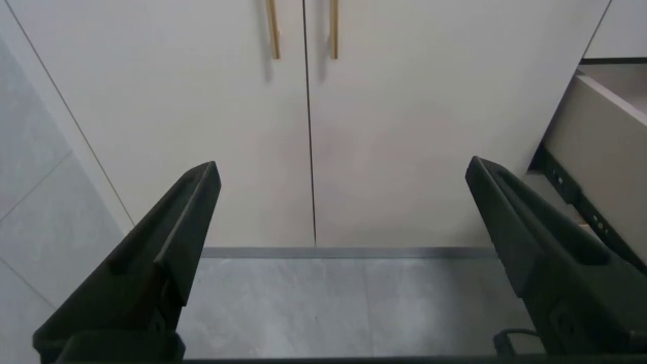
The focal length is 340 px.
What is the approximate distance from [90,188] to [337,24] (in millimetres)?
545

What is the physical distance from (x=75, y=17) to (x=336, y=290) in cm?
69.6

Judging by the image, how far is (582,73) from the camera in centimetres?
49.3

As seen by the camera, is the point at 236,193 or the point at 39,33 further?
the point at 236,193

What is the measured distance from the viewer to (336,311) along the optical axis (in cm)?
73.8

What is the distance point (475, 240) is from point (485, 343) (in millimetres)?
211

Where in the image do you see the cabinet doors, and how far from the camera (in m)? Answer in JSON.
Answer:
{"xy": [305, 120], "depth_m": 0.539}

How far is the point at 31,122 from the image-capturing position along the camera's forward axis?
0.496 metres

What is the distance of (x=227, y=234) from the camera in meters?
0.716

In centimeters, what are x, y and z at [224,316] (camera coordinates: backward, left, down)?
(-73.5, 22.5, 30.4)

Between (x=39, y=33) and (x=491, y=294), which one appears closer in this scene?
(x=39, y=33)

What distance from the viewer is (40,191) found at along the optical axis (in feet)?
1.685

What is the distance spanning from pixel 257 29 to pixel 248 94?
9.8cm

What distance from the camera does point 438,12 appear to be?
0.435 metres

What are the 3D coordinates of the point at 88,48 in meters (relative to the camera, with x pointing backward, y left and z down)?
(-0.465, 0.339, -0.192)

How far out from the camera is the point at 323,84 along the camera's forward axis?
500 millimetres

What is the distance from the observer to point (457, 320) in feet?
2.337

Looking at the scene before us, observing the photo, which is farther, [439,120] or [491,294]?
[491,294]
